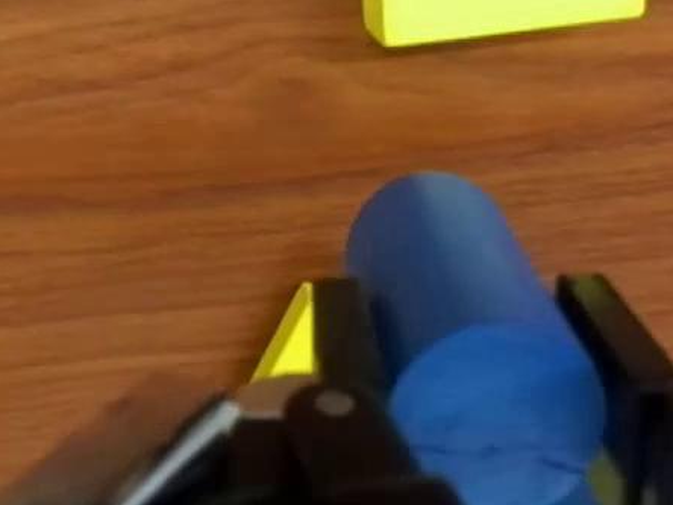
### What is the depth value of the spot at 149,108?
approx. 27.7 centimetres

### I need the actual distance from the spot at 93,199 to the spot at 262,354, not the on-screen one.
approx. 6.3 centimetres

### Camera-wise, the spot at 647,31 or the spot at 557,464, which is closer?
the spot at 557,464

